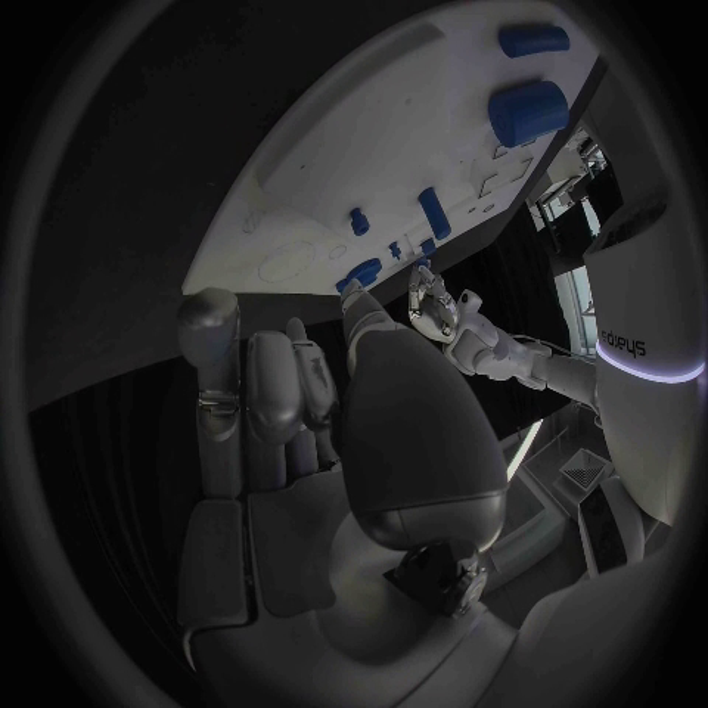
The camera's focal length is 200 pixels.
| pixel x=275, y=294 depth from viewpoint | 25 centimeters |
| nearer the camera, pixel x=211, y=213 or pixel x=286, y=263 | pixel x=211, y=213 |
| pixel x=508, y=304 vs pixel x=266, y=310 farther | pixel x=508, y=304 |
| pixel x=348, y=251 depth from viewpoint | 23 centimeters |
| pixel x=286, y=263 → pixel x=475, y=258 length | 161 centimeters |
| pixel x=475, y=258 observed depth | 129 centimeters |
